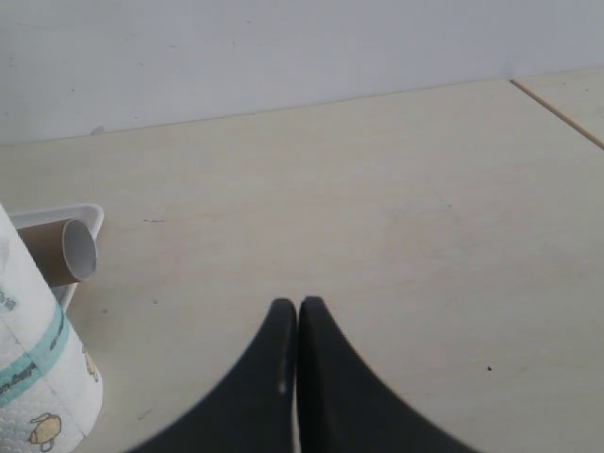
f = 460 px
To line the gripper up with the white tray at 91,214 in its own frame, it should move 21.4cm to the left and 10.6cm down.
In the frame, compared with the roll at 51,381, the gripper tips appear higher.
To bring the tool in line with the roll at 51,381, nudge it left.
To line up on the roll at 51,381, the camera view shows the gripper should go down.
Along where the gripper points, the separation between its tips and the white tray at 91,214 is 35.6cm.
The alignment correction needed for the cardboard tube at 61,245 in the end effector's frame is 18.2cm to the left and 8.3cm down.
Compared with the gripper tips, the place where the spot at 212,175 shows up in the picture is higher.
